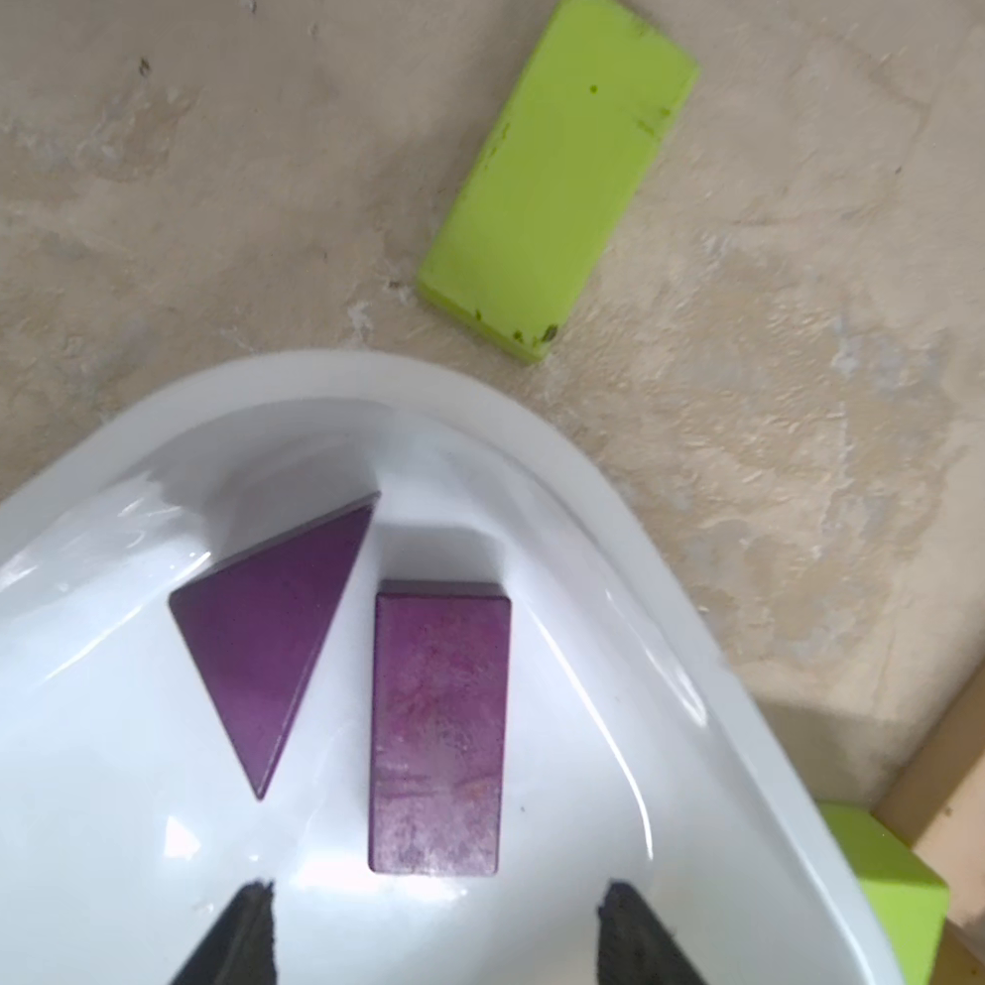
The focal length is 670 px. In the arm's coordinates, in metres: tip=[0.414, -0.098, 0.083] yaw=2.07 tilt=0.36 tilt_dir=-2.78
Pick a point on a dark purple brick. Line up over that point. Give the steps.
Dark purple brick: pixel (441, 645)
Spot straight below the gripper: (429, 763)
Gap right in the image ≈ 0.003 m
Gap up in the image ≈ 0.024 m
Image right, in the arm's axes = (cos(yaw), sin(yaw)) = (cos(2.07), sin(2.07)) = (-0.479, 0.878)
Image up, in the arm's axes = (-sin(yaw), cos(yaw)) = (-0.878, -0.479)
Move = gap right × image right + gap up × image up = 0.003 × (-0.479, 0.878) + 0.024 × (-0.878, -0.479) = (-0.023, -0.009) m
Goal = tip + move = (0.414, -0.098) + (-0.023, -0.009) = (0.391, -0.107) m
Length of the move = √((-0.023)² + (-0.009)²) = 0.025 m
Lined up already (within 0.02 m)? 0.025 ≥ 0.02, so no
